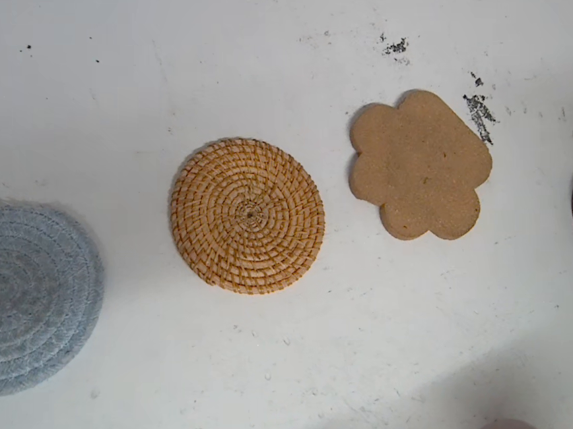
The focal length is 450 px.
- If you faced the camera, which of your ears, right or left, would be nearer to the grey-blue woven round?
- Right
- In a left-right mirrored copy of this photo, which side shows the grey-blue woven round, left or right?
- Right
